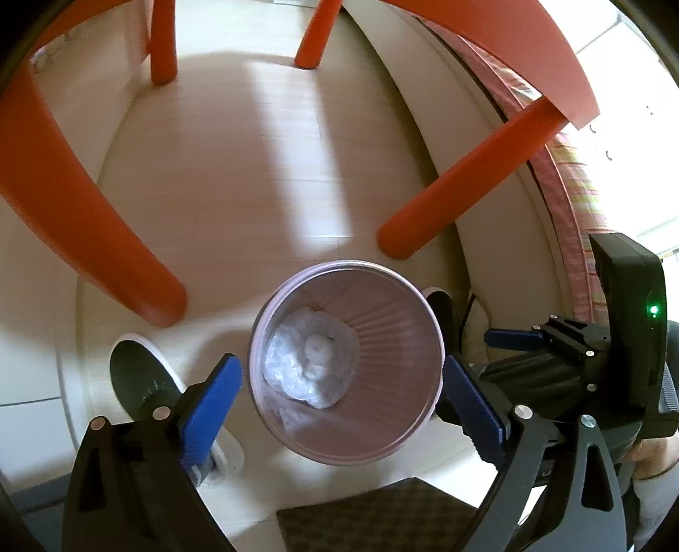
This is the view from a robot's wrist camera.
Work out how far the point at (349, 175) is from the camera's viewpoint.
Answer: 561mm
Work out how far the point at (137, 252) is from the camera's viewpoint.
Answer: 208mm
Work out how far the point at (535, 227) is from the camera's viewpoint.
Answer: 319mm
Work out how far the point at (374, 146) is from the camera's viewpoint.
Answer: 617mm
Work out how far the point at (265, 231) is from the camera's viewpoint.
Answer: 461mm
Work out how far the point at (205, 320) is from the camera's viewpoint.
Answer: 385mm
